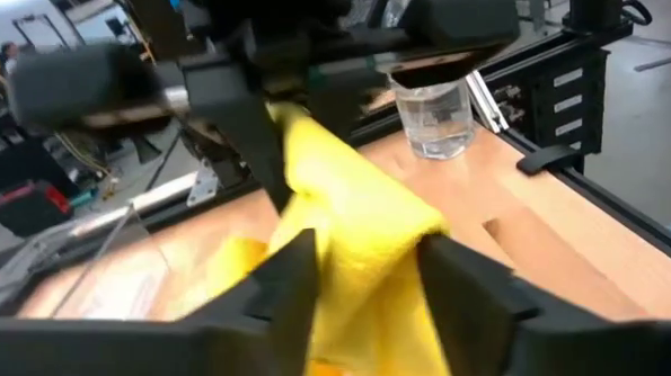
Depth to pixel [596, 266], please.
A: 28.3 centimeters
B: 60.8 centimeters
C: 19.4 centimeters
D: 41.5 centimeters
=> A
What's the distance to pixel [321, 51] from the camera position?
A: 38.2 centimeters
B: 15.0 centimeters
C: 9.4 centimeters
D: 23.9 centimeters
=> B
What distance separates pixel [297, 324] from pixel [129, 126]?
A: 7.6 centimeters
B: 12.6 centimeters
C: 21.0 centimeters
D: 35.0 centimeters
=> B
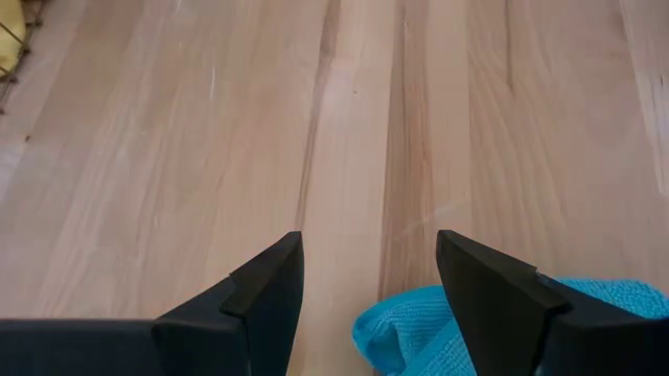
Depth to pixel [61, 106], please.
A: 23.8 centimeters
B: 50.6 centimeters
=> A
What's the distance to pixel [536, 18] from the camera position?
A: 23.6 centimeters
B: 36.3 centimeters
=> A
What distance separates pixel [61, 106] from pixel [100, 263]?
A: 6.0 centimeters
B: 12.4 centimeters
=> B
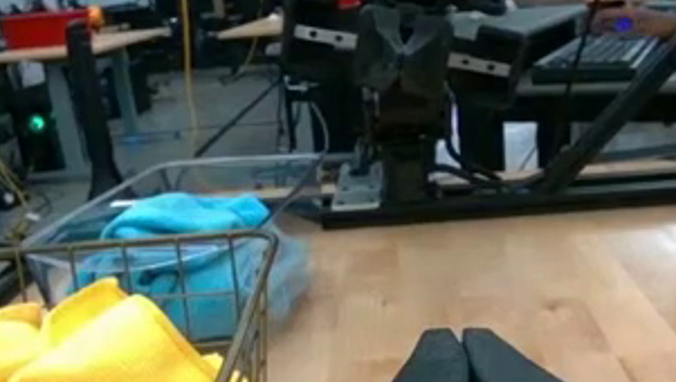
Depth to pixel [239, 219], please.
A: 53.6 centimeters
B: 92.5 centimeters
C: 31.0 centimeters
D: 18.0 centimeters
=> A
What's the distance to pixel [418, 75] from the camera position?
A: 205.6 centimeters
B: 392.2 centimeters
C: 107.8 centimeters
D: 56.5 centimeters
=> D
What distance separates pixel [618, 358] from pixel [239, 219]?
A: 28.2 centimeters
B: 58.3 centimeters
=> A
